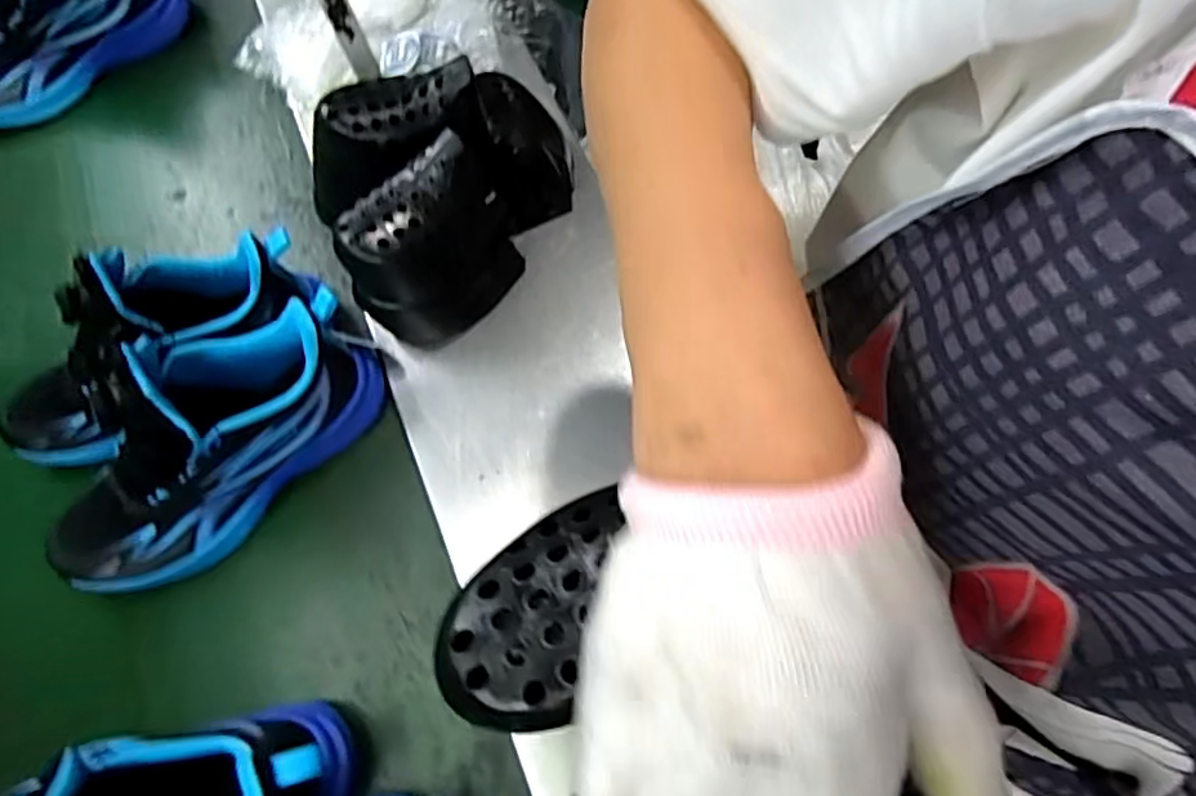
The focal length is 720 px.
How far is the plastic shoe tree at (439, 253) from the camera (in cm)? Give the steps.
Opposite edges: (357, 303), (497, 191)
Actual size parallel to the image plane ≈ 14.1 cm
Apparent size = √((497 - 357)² + (303 - 191)²) = 179 px
Distance from the camera = focal length × actual size / apparent size = 720 × 14.1 / 179 = 56.7 cm
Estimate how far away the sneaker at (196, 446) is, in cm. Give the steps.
Opposite edges: (55, 572), (327, 324)
Actual size parallel to the image plane ≈ 26.5 cm
Apparent size = √((327 - 55)² + (572 - 324)²) = 368 px
Distance from the camera = focal length × actual size / apparent size = 720 × 26.5 / 368 = 51.8 cm
